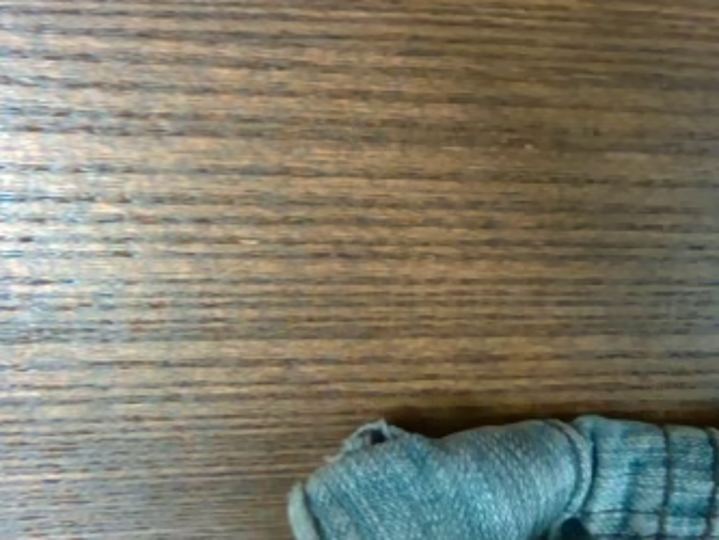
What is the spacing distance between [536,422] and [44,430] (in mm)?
67

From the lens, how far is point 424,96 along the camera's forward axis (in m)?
0.09

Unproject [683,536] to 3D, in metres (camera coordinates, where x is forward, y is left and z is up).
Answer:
(0.091, -0.045, -0.037)

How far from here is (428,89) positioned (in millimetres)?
94

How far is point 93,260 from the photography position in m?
0.10

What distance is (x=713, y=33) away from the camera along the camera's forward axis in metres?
0.09

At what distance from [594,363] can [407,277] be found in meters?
0.03

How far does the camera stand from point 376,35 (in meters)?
0.09

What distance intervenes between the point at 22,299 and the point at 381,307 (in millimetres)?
46

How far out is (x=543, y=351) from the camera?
0.321ft

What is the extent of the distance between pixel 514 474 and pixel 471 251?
30 mm

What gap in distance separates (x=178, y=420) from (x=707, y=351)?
0.08m

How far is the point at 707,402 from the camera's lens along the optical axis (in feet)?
0.33

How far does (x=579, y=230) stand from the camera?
0.315 ft

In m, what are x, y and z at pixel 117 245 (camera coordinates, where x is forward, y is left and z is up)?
(0.096, 0.031, 0.003)

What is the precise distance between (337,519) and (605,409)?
43 mm

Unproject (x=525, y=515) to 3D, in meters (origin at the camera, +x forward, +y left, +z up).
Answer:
(0.086, -0.021, -0.031)

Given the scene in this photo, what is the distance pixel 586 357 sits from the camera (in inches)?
3.86
